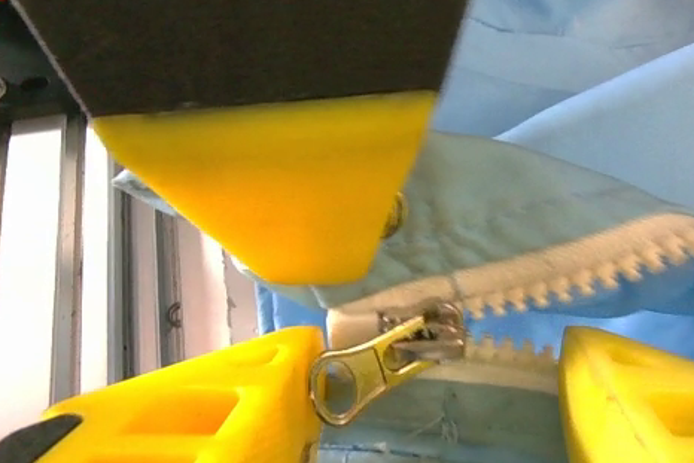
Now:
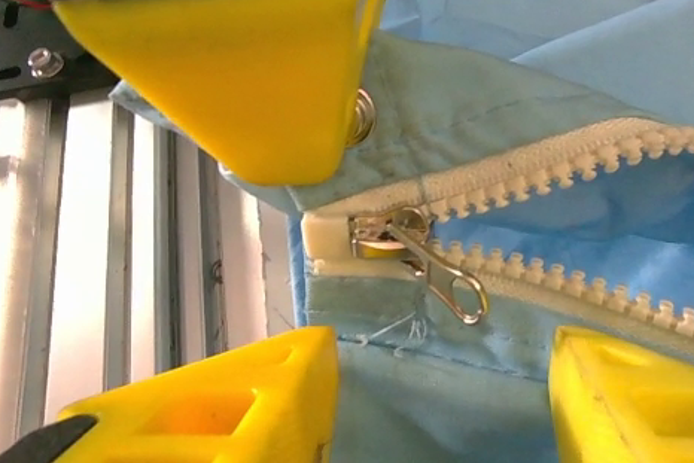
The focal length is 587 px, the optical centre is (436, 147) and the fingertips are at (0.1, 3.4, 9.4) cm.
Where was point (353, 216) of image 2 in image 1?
[382, 313]
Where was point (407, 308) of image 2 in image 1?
[435, 411]
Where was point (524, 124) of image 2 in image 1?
[563, 221]
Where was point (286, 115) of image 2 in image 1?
[321, 226]
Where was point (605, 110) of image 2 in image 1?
[641, 207]
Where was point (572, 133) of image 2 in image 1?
[611, 231]
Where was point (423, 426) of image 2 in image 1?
out of view
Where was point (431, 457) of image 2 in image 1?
out of view
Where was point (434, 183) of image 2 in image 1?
[467, 279]
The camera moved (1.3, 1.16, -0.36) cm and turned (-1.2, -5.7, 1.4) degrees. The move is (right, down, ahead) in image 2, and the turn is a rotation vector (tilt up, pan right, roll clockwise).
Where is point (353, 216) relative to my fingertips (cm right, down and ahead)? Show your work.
In image 1: (382, 313)
Lens distortion: small
Corrected for the turn = (382, 313) rotated by (1.2, 5.7, -1.4) degrees = (445, 300)
Disparity in x = 445 - 353 = 92 px
Pixels from centre = 445 - 436 = 9 px
Depth = (focal length · move right - pixels from centre · move ahead) / disparity = (587 · 1.3 - 9 · (-0.36)) / 92 = (763.1 - (-3.24)) / 92 = 766.34 / 92 = 8.3 cm
Right of the camera = (x - centre x) · depth / focal length = (353 - 436) · 8.3 / 587 = -1.2 cm
Down from the camera = (y - centre y) · depth / focal length = (216 - 147) · 8.3 / 587 = 1.0 cm
From the fingertips = (right, down, depth) - fingertips = (-1.2, 1.0, 8.3) - (0.1, 3.4, 9.4) = (-1.3, -2.4, -1.1) cm
Between the fingers? no
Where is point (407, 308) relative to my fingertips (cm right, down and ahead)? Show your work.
In image 1: (435, 411)
Lens distortion: small
Corrected for the turn = (435, 411) rotated by (1.2, 5.7, -1.4) degrees = (500, 397)
Disparity in x = 500 - 407 = 93 px
Pixels from centre = 500 - 436 = 64 px
Depth = (focal length · move right - pixels from centre · move ahead) / disparity = (587 · 1.3 - 64 · (-0.36)) / 93 = (763.1 - (-23.04)) / 93 = 786.14 / 93 = 8.5 cm
Right of the camera = (x - centre x) · depth / focal length = (407 - 436) · 8.5 / 587 = -0.4 cm
Down from the camera = (y - centre y) · depth / focal length = (308 - 147) · 8.5 / 587 = 2.3 cm
From the fingertips = (right, down, depth) - fingertips = (-0.4, 2.3, 8.5) - (0.1, 3.4, 9.4) = (-0.5, -1.1, -0.9) cm
Between the fingers? maybe
